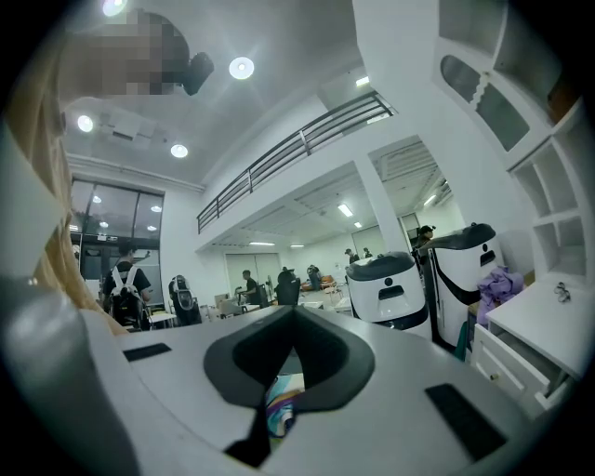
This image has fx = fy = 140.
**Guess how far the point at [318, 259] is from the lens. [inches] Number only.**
262.0

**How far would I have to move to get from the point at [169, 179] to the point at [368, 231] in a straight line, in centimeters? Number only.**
881.5

